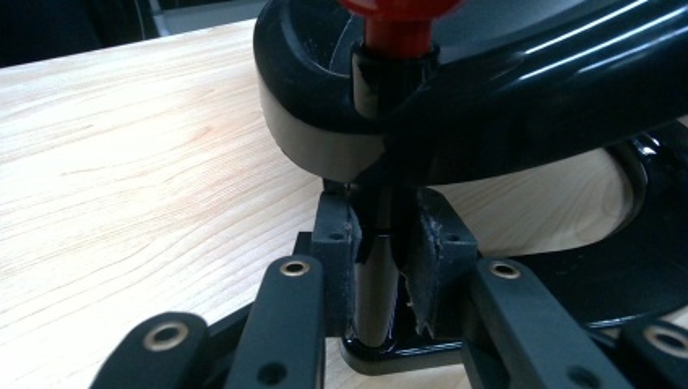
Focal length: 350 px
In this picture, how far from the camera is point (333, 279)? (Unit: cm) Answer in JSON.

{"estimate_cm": 7.8}

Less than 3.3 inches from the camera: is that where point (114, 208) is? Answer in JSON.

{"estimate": false}

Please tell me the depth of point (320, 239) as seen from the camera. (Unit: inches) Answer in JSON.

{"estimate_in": 3.0}

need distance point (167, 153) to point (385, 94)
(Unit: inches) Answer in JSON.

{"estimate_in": 8.6}

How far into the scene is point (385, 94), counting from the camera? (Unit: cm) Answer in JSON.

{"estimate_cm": 6.6}

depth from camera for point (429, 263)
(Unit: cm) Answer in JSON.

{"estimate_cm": 7.9}

